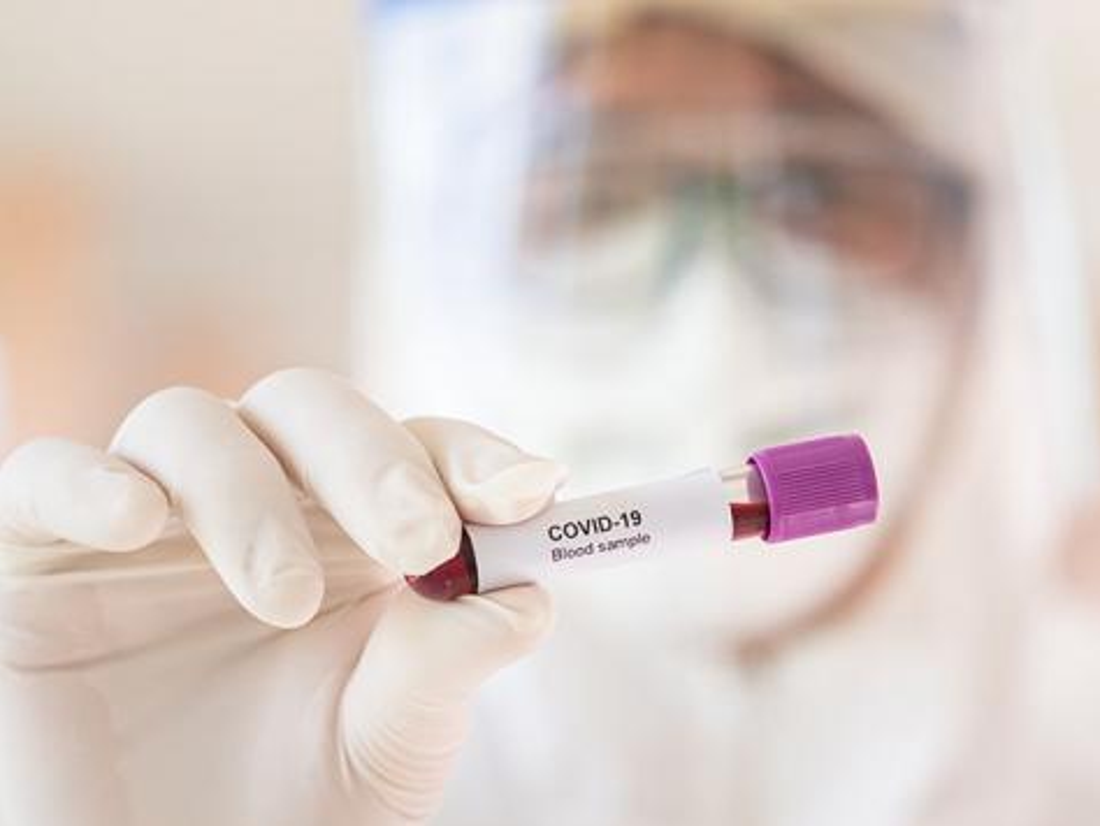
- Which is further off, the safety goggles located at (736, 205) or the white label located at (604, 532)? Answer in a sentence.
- Comparing how far the safety goggles located at (736, 205) and the white label located at (604, 532) are from the camera, the farther is the safety goggles.
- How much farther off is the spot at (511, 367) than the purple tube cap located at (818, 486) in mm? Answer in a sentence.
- Behind the purple tube cap located at (818, 486), at a greater camera distance, sits the spot at (511, 367), by 231 millimetres.
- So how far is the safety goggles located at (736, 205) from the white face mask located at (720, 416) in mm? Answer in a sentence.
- A straight line from the safety goggles located at (736, 205) to the white face mask located at (720, 416) would be 61 millimetres long.
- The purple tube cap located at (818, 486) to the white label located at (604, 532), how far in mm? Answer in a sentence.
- Measured in 3D, the distance from the purple tube cap located at (818, 486) to the white label located at (604, 532) is 43 millimetres.
